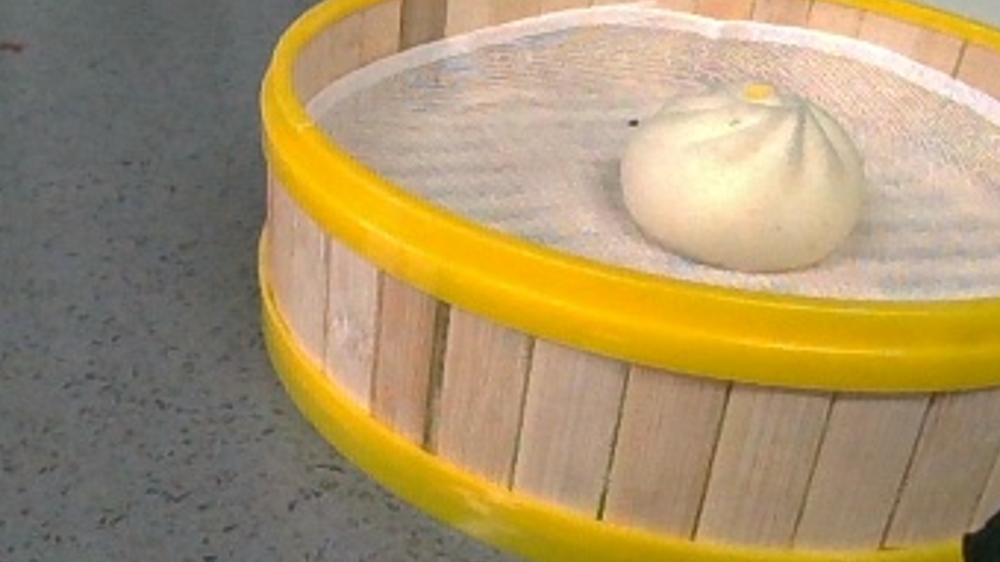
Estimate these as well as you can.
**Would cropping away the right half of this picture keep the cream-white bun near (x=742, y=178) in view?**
no

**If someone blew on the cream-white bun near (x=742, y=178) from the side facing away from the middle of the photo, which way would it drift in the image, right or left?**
left

